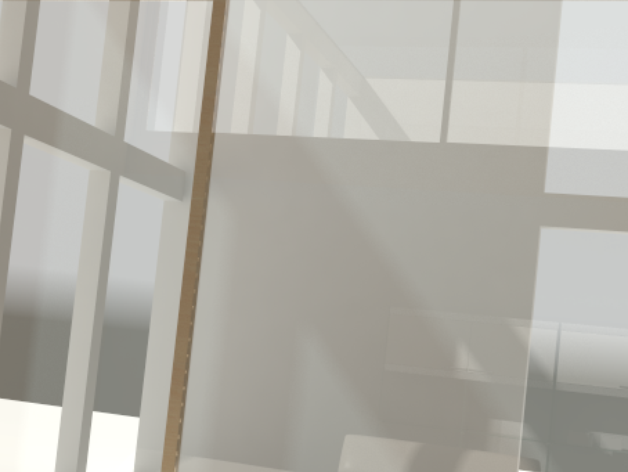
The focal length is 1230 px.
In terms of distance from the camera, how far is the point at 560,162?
4.19 m

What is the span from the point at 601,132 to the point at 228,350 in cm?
146

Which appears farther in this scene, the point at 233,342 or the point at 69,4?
the point at 69,4

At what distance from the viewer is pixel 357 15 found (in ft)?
14.5

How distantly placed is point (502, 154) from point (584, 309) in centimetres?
58

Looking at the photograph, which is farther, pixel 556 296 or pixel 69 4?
pixel 69 4

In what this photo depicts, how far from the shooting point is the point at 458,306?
4.21 metres

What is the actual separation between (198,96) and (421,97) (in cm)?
83

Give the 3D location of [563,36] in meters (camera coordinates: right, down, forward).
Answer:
(0.82, -0.66, 4.24)

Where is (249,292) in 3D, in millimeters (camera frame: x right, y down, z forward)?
(-231, 203, 4395)

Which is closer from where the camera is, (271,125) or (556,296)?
(556,296)

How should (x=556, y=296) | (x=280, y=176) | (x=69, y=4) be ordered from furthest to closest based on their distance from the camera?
(x=69, y=4) > (x=280, y=176) > (x=556, y=296)

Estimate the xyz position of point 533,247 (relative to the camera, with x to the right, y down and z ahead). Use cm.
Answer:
(72, 4, 418)

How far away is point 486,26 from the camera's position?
170 inches

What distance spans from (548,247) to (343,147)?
0.78 meters

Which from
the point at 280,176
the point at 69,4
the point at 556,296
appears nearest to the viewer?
the point at 556,296

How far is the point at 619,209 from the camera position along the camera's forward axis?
4131 mm

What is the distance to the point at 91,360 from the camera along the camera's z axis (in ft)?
14.9

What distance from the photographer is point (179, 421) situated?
14.4 ft

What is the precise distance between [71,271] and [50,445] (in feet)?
2.16

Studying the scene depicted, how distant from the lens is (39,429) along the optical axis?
4.56 metres

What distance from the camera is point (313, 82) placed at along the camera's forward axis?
4.43 m

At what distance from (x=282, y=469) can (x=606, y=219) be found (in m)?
1.37
